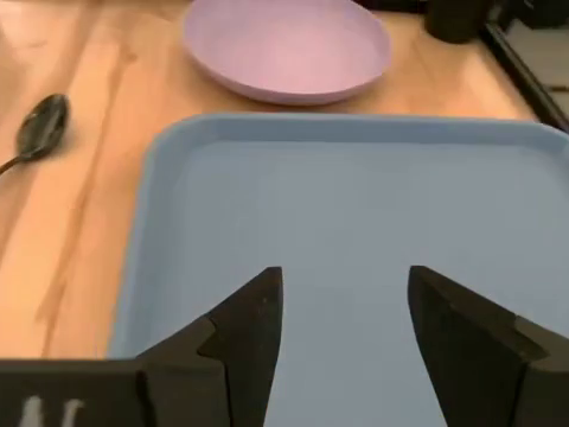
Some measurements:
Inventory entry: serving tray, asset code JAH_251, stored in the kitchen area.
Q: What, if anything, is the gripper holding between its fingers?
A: The gripper is not holding anything between its fingers.
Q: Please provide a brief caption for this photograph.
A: Robot gripper above an empty tray
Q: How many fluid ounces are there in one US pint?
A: One US pint contains 16 US fluid ounces.
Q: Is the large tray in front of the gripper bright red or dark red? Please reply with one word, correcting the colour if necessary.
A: Blue
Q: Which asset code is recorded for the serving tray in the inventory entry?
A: JAH_251
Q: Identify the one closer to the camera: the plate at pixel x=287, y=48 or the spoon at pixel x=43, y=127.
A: spoon
